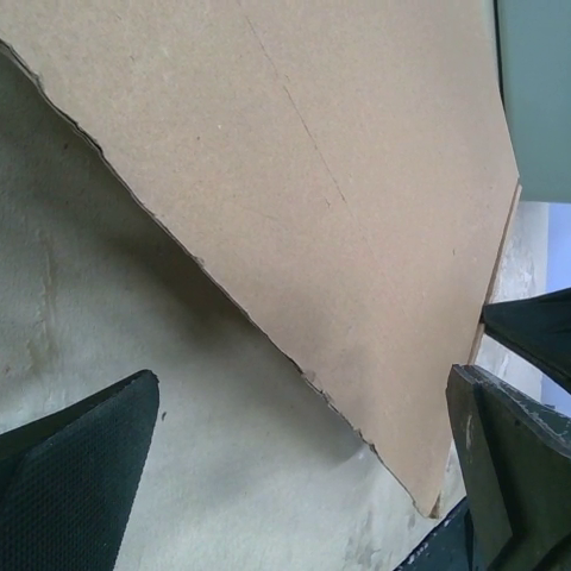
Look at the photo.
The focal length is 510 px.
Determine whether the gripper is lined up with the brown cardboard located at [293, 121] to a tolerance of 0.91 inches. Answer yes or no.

No.

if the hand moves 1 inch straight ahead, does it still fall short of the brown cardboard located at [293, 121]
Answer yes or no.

Yes.

